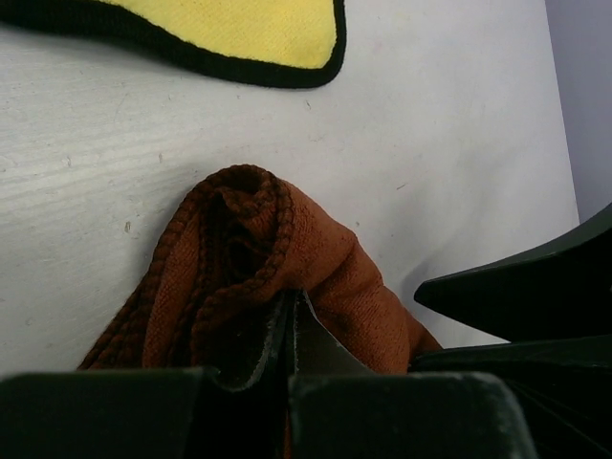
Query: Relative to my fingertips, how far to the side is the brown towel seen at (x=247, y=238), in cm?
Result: 1.4 centimetres to the left
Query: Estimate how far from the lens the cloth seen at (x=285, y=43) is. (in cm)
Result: 16.9 centimetres
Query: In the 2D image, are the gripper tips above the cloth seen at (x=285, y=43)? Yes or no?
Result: No
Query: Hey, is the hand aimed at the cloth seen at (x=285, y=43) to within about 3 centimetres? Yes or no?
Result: No
